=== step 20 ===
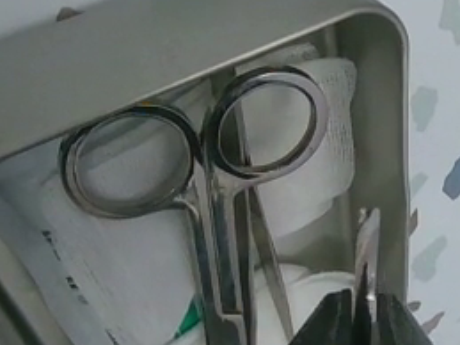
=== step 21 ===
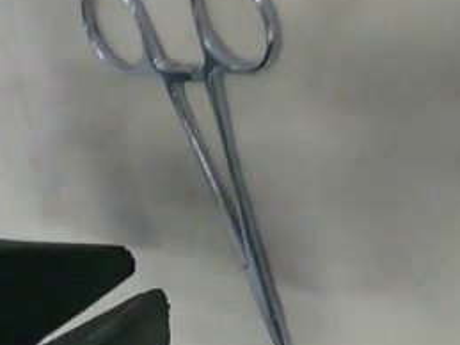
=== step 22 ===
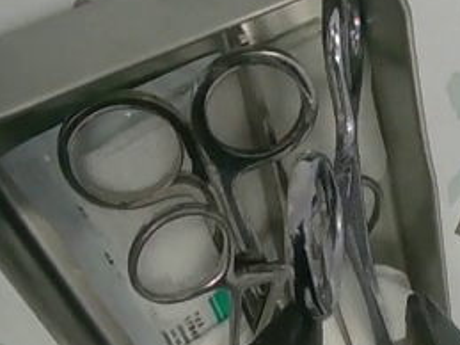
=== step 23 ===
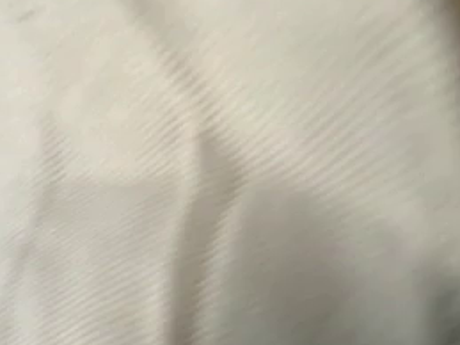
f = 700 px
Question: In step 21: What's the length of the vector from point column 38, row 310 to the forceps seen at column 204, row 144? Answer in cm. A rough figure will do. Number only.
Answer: 9

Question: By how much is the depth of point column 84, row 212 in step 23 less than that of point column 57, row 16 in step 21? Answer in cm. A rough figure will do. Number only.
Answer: 17

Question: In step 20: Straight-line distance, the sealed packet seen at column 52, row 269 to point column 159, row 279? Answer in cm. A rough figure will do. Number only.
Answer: 2

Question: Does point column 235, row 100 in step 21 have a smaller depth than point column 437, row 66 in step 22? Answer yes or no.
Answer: no

